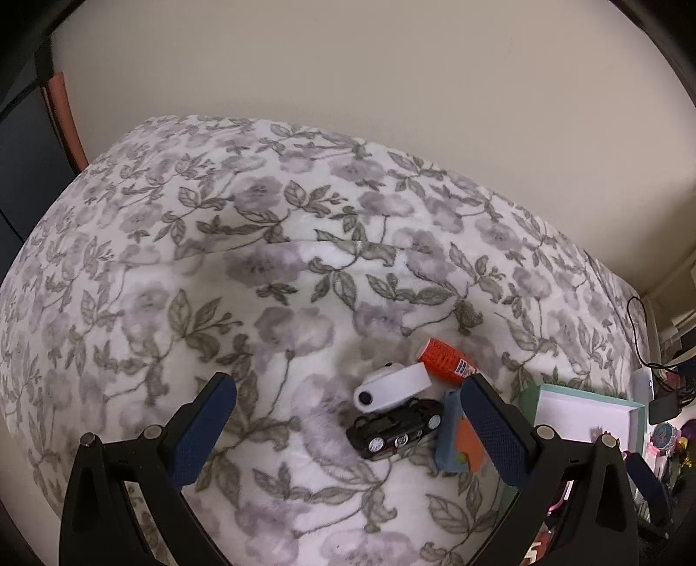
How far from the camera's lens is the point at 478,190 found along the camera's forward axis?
35.2 cm

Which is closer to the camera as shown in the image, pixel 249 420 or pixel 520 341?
pixel 249 420

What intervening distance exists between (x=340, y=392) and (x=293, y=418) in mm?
42

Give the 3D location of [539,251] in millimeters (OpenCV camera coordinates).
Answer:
(279, -69, 310)

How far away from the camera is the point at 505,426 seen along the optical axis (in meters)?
0.07

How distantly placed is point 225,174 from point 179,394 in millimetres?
283

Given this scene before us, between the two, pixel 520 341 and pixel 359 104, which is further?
pixel 359 104

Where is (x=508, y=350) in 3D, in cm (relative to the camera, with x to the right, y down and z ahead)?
(16.4, 5.2, 23.2)

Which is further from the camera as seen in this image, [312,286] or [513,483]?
[312,286]

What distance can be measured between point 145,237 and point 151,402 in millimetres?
195

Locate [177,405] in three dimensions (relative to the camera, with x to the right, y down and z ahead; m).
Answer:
(-0.141, 0.089, 0.177)

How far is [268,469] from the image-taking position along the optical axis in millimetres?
166

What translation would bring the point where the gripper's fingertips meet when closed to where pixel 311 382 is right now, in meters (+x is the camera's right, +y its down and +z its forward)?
(-0.028, 0.031, 0.073)

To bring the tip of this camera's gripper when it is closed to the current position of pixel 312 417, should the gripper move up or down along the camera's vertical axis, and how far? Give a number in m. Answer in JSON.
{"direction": "down", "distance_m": 0.056}

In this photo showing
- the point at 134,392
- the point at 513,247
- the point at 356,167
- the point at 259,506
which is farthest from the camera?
the point at 356,167

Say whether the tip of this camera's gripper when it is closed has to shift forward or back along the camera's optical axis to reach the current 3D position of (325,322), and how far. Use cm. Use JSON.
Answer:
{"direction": "forward", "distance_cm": 9.8}

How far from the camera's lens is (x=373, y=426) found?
6.83 inches

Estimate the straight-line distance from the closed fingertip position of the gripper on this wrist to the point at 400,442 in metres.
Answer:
0.08

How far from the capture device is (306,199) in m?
0.30

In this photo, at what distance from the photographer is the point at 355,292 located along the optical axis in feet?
0.80

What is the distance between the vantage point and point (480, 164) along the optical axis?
13.62 inches

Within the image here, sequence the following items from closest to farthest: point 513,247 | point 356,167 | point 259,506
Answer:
point 259,506 < point 513,247 < point 356,167

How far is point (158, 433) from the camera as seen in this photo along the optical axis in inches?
2.37

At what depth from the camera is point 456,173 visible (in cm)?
36.5

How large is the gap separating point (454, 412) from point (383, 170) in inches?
12.26

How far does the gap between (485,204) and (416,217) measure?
0.13 metres

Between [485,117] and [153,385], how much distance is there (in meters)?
0.52
